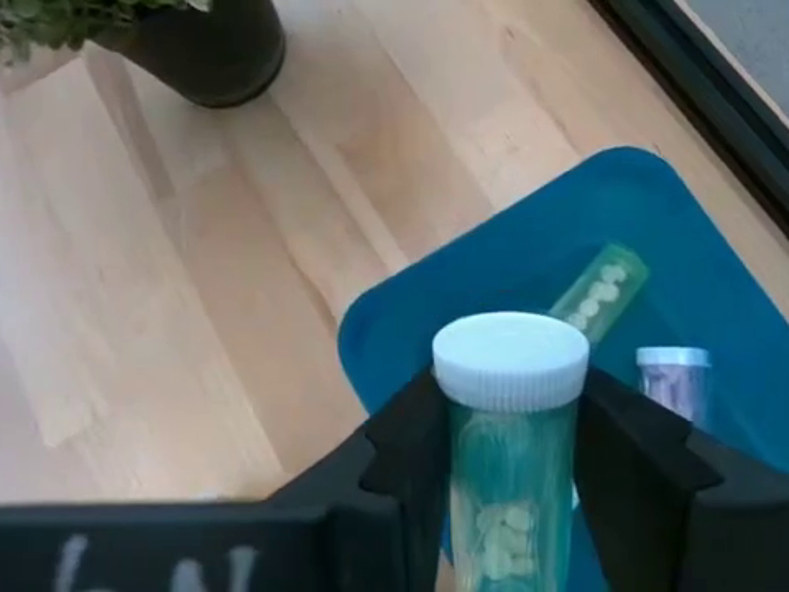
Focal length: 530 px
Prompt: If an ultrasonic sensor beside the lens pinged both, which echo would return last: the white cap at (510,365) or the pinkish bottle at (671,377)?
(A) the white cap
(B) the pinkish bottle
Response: B

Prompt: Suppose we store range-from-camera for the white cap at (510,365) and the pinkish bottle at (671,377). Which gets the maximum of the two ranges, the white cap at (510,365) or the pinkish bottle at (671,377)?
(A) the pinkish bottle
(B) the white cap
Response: A

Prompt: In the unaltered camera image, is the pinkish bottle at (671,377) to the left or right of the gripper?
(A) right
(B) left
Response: A

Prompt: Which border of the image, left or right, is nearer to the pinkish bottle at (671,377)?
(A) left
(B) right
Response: B

